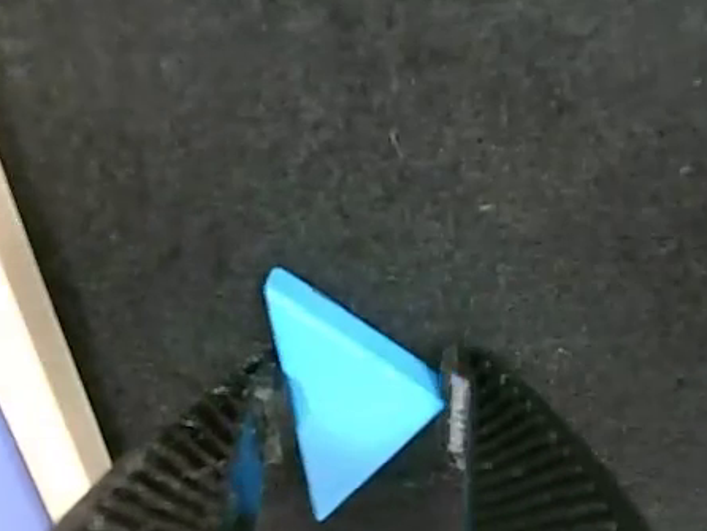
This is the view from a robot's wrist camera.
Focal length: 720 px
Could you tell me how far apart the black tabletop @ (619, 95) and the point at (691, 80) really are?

1.1 centimetres

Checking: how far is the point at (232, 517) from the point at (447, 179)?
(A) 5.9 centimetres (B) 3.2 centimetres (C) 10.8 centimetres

(A) 5.9 centimetres

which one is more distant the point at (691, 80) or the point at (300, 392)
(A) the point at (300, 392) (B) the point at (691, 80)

(A) the point at (300, 392)

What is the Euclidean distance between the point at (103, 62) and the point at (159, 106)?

1.0 centimetres

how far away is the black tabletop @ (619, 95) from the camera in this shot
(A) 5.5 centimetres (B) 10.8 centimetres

(B) 10.8 centimetres

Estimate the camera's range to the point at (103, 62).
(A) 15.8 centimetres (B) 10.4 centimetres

(B) 10.4 centimetres

